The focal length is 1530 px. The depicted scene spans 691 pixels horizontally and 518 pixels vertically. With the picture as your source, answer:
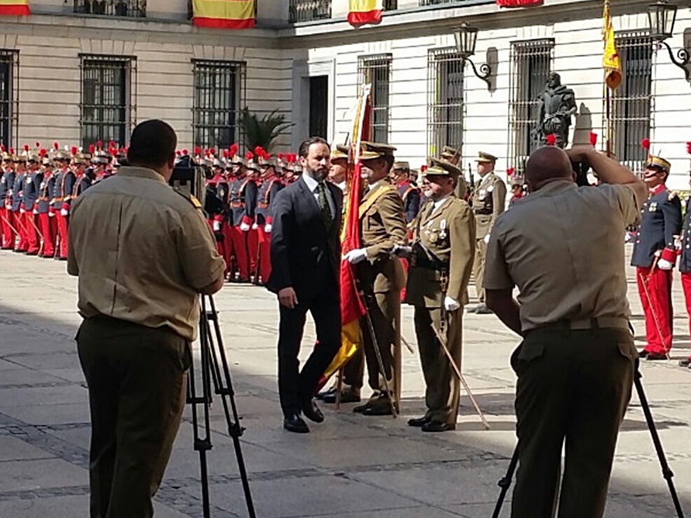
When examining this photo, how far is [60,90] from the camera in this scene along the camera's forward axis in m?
42.8

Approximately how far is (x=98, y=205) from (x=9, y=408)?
4.89m

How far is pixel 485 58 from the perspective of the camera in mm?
36234

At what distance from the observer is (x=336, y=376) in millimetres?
12031

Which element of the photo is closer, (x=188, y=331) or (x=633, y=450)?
(x=188, y=331)

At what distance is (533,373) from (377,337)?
475cm

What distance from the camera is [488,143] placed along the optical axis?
36016 millimetres

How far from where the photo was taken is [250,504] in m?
7.81

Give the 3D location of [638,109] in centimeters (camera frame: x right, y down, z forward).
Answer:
(608, -310, 3170)

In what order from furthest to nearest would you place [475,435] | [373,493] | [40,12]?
[40,12] > [475,435] > [373,493]

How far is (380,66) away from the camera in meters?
40.7

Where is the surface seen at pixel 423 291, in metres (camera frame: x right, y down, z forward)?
(0.56, 0.23, 11.00)

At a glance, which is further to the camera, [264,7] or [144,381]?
[264,7]

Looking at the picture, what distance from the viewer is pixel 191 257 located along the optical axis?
6630 mm

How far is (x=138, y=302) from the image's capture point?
6.62m

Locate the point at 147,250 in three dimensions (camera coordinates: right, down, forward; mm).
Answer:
(-859, -35, 6629)

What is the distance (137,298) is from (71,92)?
3742cm

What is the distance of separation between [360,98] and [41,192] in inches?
692

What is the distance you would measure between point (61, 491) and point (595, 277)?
3.43 m

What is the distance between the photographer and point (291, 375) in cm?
1065

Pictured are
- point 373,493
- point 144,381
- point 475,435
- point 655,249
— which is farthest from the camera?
point 655,249

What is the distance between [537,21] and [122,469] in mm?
29357

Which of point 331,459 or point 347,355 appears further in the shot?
point 347,355
